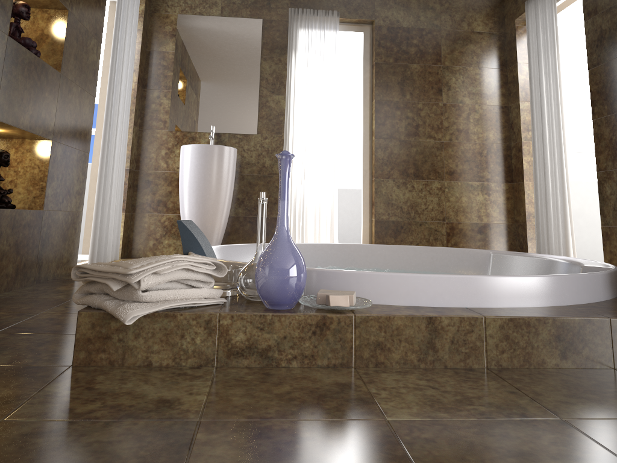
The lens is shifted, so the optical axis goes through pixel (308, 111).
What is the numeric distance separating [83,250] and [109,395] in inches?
132

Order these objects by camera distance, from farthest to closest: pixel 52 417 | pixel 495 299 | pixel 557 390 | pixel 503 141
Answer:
pixel 503 141 → pixel 495 299 → pixel 557 390 → pixel 52 417

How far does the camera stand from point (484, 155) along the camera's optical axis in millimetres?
4728

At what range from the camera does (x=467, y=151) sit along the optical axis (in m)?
4.72

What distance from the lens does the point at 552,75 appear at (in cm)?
405

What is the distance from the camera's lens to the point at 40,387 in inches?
41.8

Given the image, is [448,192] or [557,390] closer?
[557,390]

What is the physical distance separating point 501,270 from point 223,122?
8.78 ft

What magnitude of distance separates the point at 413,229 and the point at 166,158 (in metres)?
2.23

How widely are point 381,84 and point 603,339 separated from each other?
11.6 ft

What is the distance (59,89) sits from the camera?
2750 millimetres

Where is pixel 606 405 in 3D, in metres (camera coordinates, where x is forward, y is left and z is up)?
(1.05, -0.60, -0.59)

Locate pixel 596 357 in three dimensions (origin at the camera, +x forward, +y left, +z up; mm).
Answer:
(1324, -733, -626)

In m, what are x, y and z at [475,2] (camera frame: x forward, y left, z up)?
(5.02, -1.61, 1.06)

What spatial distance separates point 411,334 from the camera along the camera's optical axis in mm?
1297

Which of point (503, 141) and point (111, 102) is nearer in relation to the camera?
point (111, 102)

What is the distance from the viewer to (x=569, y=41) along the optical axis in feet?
15.1

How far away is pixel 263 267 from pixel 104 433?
54cm

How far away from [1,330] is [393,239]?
3414 mm

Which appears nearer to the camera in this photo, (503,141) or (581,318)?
(581,318)

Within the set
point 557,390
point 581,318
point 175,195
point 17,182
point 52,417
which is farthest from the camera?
point 175,195

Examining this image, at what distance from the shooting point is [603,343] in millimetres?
1333

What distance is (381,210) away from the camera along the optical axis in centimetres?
455
